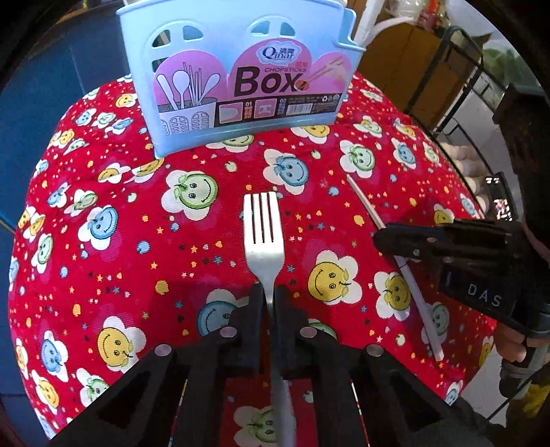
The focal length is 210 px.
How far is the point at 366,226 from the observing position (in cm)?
15.2

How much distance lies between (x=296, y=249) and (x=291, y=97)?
0.404ft

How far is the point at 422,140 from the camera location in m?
0.219

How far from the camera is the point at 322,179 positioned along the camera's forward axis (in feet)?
0.543

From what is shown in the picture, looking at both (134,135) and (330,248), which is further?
(134,135)

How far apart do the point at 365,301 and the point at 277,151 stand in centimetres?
12.9

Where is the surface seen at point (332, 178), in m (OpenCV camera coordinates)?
(0.051, -0.047, 0.167)

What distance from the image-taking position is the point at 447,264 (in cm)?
7.9

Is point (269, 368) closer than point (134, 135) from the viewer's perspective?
Yes

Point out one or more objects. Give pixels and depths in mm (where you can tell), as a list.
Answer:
- chopstick (364, 203): 160 mm
- black wire rack (457, 86)
- metal fork (263, 237): 132 mm
- light-blue utensil box (240, 75): 114 mm
- blue cabinet (41, 89)
- red flowered tablecloth (120, 268): 115 mm

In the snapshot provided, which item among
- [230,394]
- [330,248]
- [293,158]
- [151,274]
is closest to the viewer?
[230,394]

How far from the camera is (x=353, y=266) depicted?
135 millimetres

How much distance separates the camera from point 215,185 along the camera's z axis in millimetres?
138

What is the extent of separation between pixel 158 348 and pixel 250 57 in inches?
6.56

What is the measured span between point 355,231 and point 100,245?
18.4cm

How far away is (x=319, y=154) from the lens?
17.1cm

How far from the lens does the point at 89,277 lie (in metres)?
0.106

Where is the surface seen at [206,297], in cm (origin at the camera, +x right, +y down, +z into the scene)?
(-3.8, 3.6, 11.7)
